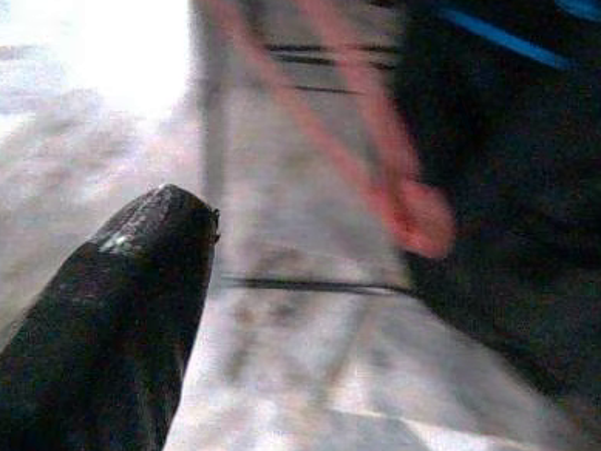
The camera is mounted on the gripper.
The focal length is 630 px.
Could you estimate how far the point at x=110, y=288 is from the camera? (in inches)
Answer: 2.7
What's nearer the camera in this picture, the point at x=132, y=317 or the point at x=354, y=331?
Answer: point at x=132, y=317
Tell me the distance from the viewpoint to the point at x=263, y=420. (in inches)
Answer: 35.7
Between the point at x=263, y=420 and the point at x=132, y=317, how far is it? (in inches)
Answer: 34.6
